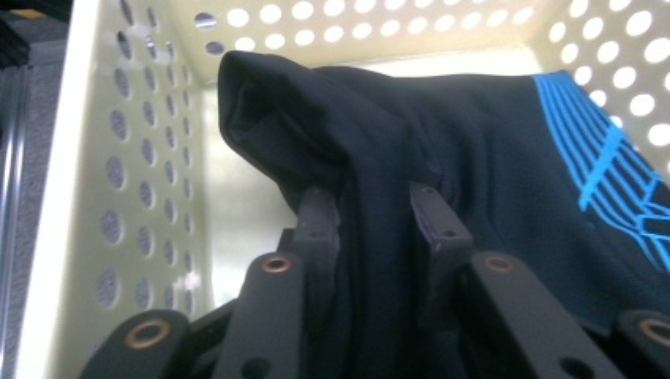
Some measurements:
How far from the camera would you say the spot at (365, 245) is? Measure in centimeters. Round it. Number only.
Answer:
9
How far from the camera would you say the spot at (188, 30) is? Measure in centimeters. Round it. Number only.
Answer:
15
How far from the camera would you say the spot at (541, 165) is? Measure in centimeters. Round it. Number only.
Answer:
13
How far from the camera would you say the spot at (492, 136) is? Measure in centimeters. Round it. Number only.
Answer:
14
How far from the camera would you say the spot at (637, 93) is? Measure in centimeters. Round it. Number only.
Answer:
14
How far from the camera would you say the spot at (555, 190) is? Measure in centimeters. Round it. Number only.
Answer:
13
